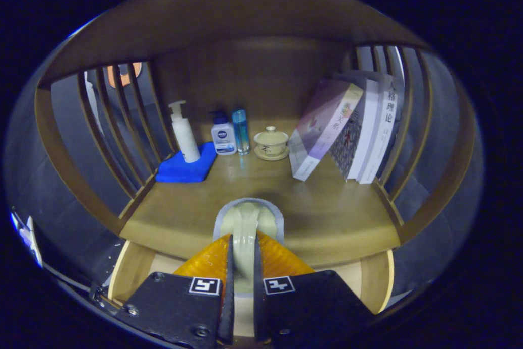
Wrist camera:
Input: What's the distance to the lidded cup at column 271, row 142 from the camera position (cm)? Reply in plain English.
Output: Looking through the camera, the lidded cup at column 271, row 142 is about 36 cm away.
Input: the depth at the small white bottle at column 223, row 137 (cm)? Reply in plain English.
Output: The small white bottle at column 223, row 137 has a depth from the camera of 41 cm.
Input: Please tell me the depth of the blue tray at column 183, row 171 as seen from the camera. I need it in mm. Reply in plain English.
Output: From the viewpoint of this photo, the blue tray at column 183, row 171 is 363 mm away.
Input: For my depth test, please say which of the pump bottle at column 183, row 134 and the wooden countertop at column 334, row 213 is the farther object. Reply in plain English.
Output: Between the pump bottle at column 183, row 134 and the wooden countertop at column 334, row 213, the greater distance from the camera belongs to the pump bottle.
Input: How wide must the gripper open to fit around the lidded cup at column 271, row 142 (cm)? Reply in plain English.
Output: From the image, the width of the lidded cup at column 271, row 142 is estimated at 7 cm.
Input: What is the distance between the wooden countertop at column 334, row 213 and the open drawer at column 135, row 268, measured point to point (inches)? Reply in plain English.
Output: The estimated distance from the open drawer at column 135, row 268 to the wooden countertop at column 334, row 213 is 17 in.
